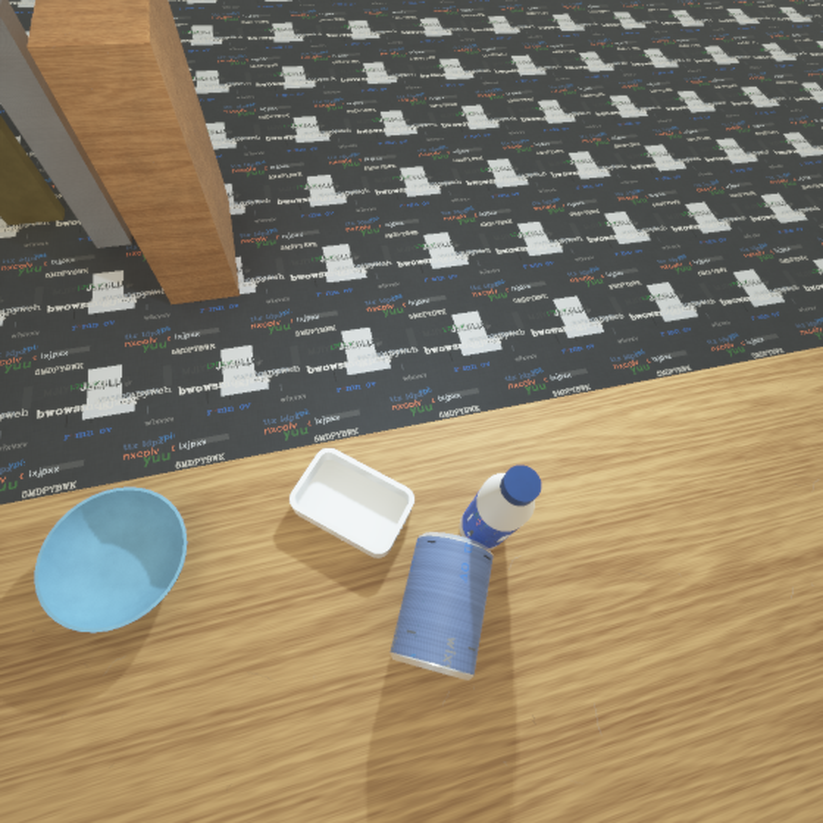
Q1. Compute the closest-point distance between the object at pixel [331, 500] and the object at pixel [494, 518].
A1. 53mm

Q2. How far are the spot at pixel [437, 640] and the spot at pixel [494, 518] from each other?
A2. 108mm

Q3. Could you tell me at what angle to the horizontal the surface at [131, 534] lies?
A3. 1 deg

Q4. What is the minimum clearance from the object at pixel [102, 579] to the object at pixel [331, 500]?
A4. 97mm

